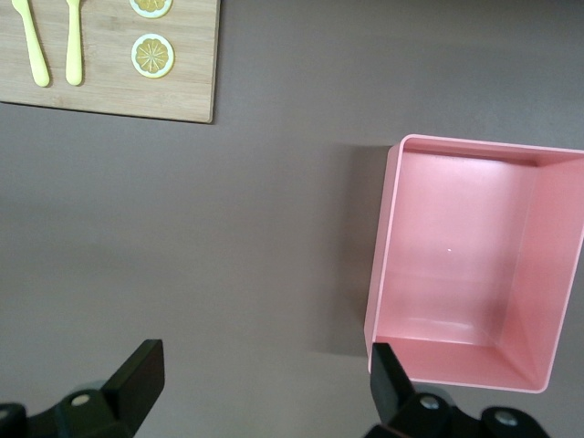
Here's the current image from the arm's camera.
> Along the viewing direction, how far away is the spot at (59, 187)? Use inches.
Around 21.3 in.
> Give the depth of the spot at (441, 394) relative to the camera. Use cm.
Roughly 58.2 cm.
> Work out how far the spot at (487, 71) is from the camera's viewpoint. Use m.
Its depth is about 0.494 m.
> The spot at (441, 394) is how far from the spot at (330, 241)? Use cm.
About 32.1 cm apart.
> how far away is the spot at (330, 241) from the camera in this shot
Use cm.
The spot at (330, 241) sits about 54.4 cm away.
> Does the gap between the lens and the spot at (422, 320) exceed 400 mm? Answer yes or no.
yes
